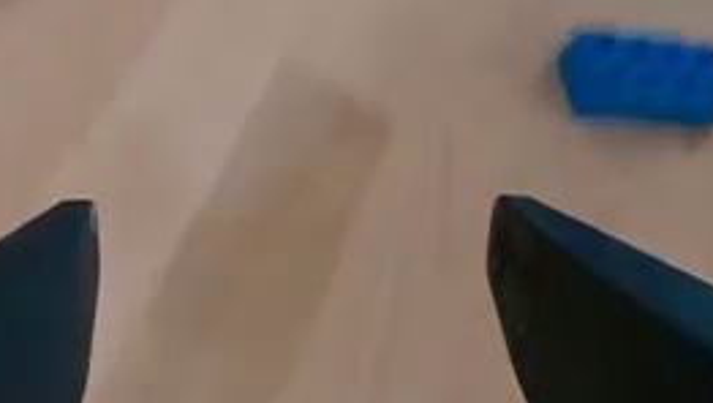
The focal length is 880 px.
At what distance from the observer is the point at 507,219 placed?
0.107 m

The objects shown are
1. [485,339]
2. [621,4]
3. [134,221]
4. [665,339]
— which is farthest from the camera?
[621,4]

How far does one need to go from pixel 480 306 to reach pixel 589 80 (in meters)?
0.108

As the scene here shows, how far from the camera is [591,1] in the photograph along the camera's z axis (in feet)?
1.330

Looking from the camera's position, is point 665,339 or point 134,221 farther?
point 134,221

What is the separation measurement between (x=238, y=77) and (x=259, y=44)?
0.019 metres

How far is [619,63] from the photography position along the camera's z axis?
0.360 metres

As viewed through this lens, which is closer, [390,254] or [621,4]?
[390,254]

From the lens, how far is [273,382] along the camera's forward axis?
0.269 metres

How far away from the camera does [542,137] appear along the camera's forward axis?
1.166ft

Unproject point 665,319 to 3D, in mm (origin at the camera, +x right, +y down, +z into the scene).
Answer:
(25, 9, 79)

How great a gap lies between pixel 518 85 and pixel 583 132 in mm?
31

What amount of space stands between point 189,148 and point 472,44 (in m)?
0.133

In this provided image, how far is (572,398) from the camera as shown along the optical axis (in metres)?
0.093

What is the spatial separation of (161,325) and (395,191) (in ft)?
0.323

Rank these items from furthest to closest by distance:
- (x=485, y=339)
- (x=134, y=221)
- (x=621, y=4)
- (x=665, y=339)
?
(x=621, y=4) → (x=485, y=339) → (x=134, y=221) → (x=665, y=339)

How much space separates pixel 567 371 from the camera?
94 mm

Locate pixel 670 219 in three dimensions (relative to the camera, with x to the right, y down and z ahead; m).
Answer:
(0.116, 0.005, 0.357)

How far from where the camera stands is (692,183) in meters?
0.370

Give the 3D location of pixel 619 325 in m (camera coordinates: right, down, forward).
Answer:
(0.022, 0.010, 0.083)

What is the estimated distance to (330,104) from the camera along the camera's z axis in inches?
12.85

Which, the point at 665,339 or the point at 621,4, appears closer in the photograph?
the point at 665,339

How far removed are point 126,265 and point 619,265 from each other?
0.202 m
